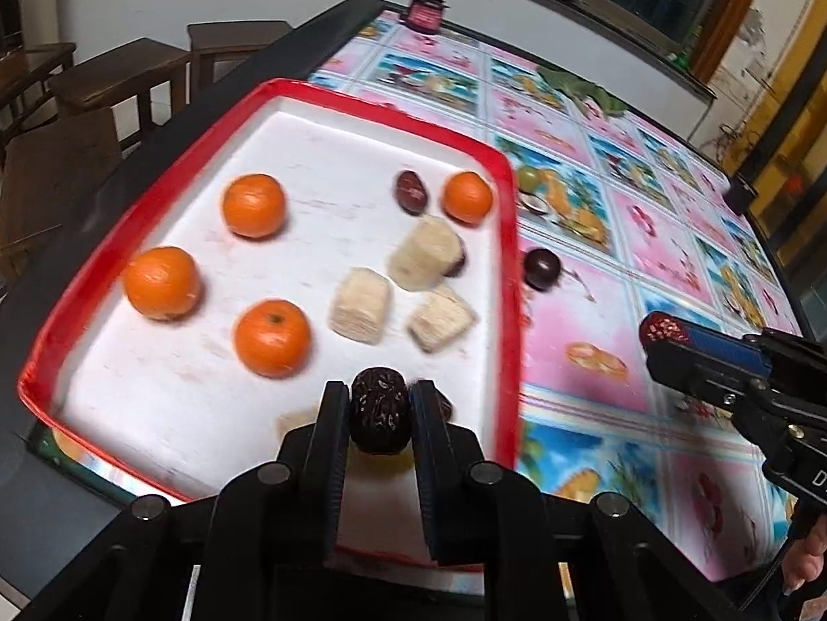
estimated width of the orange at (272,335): 1.3 inches
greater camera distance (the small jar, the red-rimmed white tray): the small jar
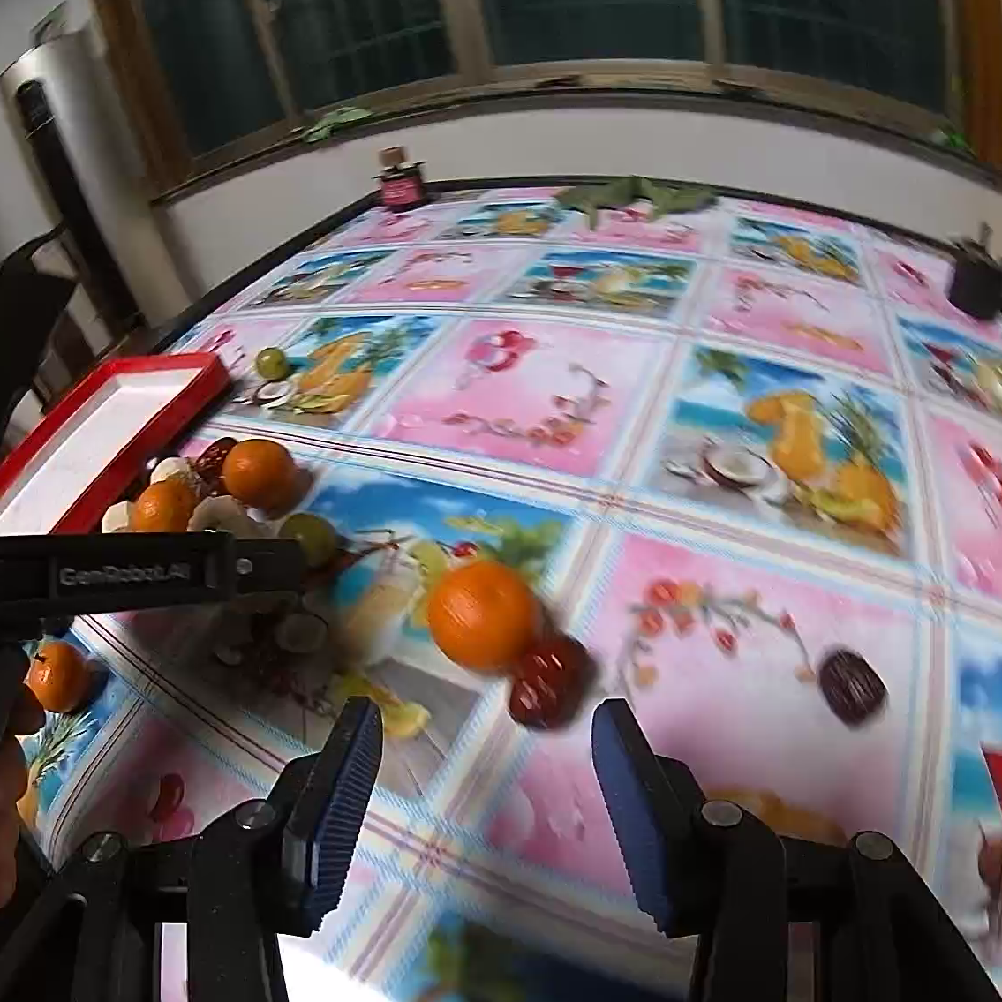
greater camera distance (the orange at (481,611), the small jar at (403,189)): the small jar
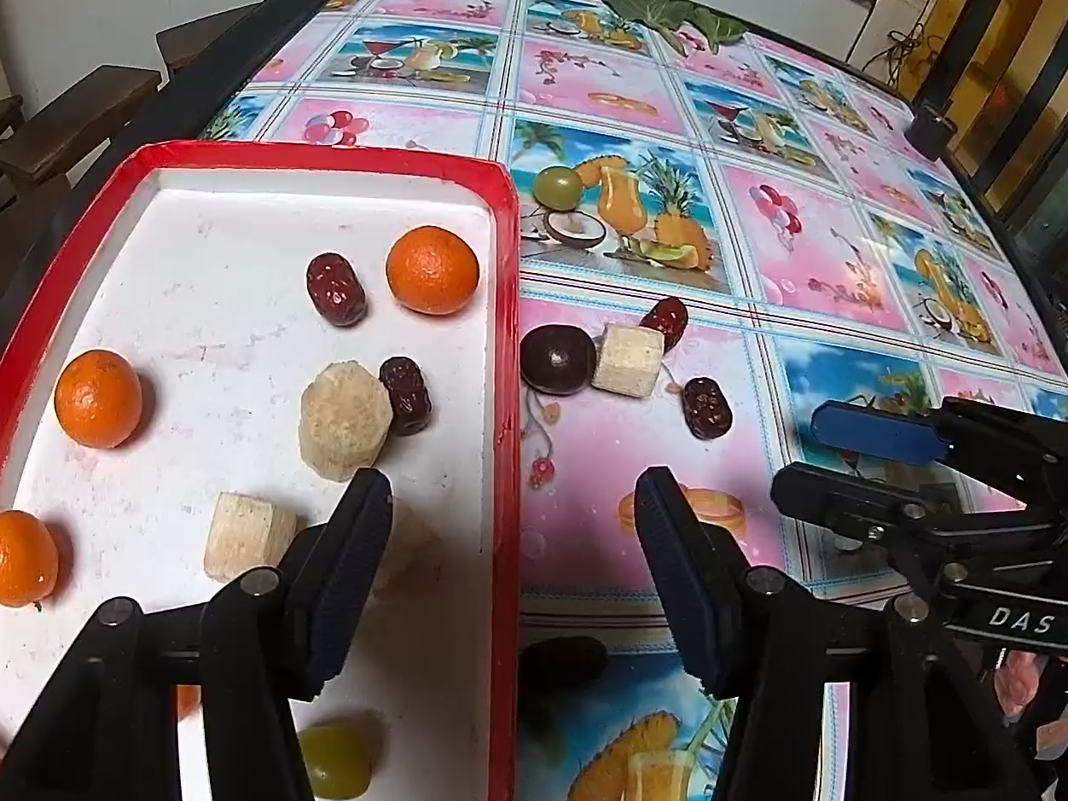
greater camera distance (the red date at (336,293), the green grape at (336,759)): the red date
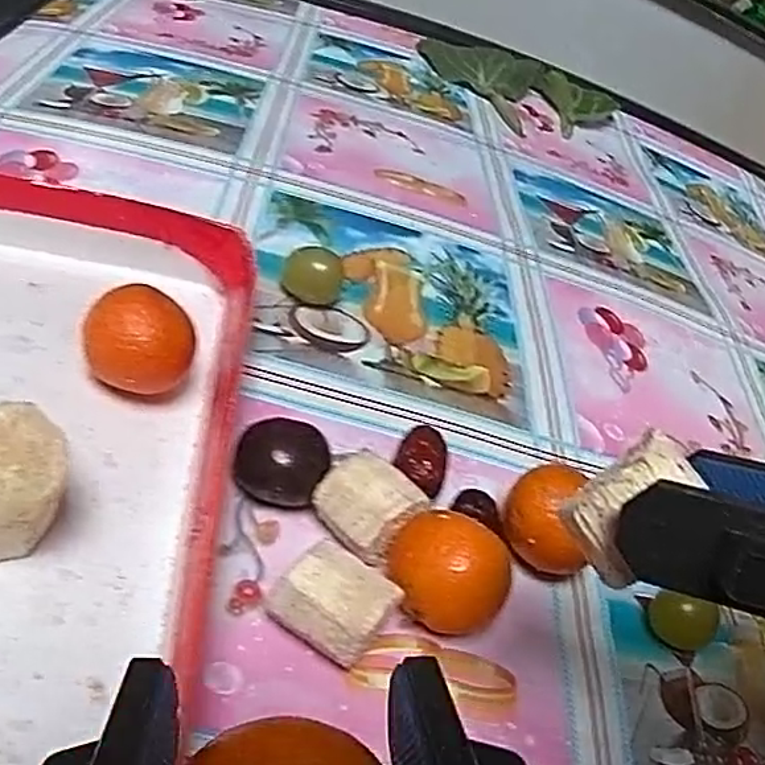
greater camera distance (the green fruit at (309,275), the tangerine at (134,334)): the green fruit
